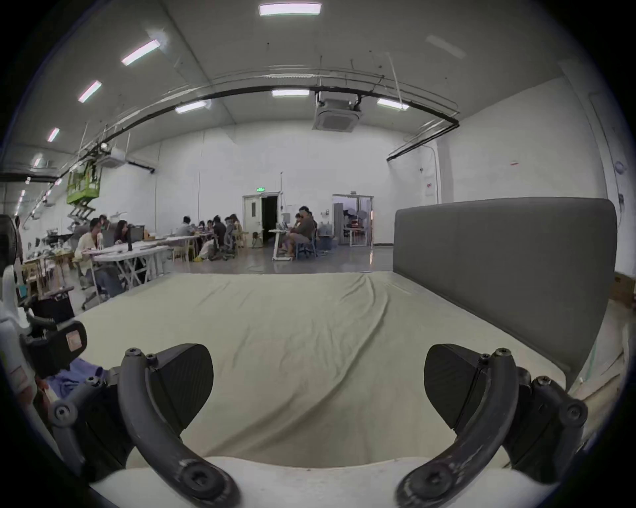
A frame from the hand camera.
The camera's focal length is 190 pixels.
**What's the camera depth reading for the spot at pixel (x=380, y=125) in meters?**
About 6.59 meters.

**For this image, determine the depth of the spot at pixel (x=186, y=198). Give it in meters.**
About 6.31 meters.

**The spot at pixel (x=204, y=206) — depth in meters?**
About 6.50 meters.

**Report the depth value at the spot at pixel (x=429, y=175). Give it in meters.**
About 6.73 meters.

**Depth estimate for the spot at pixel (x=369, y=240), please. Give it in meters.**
About 7.55 meters.

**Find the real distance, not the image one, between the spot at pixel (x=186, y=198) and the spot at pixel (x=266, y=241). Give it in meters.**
About 3.94 meters.

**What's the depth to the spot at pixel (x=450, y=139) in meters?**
About 5.68 meters.

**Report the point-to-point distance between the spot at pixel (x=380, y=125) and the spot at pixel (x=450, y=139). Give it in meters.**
About 3.12 meters.

